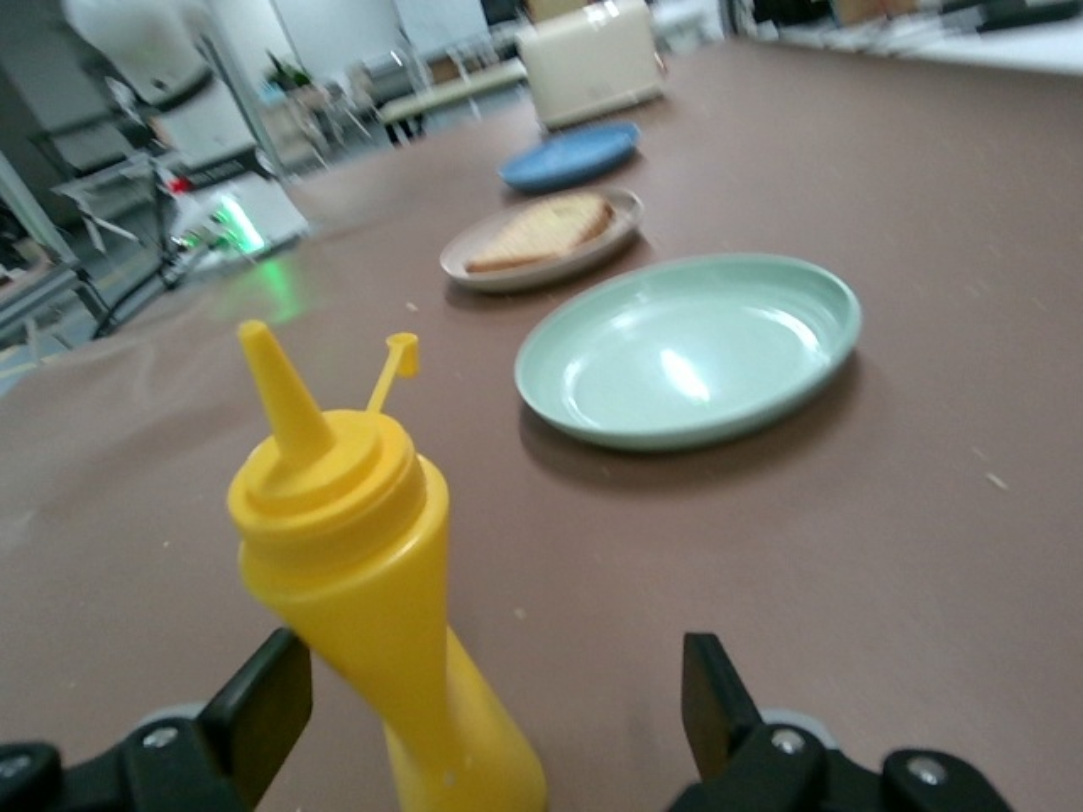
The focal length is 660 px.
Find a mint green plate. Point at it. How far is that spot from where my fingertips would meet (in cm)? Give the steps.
Where the fingertips would meet: at (502, 646), depth ≈ 16.4 cm
Mint green plate: at (686, 354), depth ≈ 40.5 cm
Ahead = object depth - fingertip depth = 40.5 - 16.4 = 24.1 cm
Right of the fingertips ≈ 9.7 cm
Down from the fingertips ≈ -9.3 cm
Straight-line distance = sqrt(ahead^2 + right^2 + down^2) = sqrt(24.1^2 + 9.7^2 + (-9.3)^2) = 27.6 cm
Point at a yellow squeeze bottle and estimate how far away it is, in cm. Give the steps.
Location: (335, 503)
Edge pixels: (266, 604), (445, 552)
Size in pixels = sqrt((445 - 266)^2 + (604 - 552)^2) = 186 px
Real size ≈ 3.4 cm
Distance = focal length * real size / size in pixels = 660 * 3.4 / 186 = 12.1 cm
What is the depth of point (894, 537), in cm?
25.6
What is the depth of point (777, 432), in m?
0.327
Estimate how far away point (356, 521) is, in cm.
11.7
